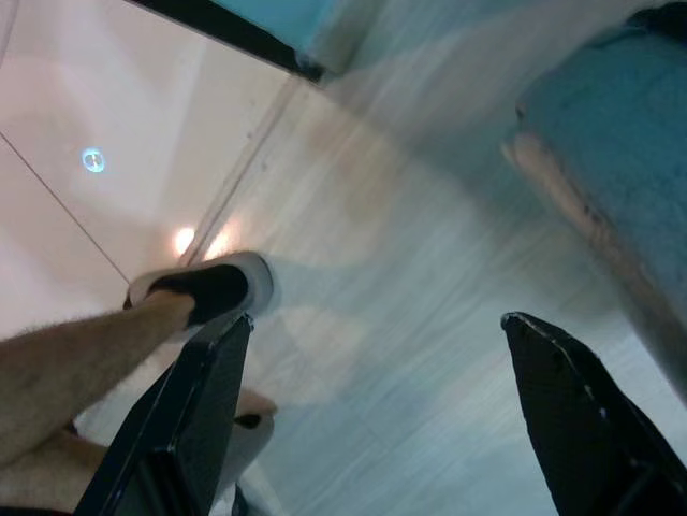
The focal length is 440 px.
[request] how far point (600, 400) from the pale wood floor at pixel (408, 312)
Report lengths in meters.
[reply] ~0.440 m
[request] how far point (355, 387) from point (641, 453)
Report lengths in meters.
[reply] ~0.503 m
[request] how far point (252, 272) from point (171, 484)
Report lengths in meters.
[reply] ~0.509 m
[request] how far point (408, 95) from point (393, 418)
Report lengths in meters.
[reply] ~0.375 m
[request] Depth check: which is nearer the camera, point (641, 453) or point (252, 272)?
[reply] Point (641, 453)
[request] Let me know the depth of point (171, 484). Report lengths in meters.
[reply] ~0.068 m
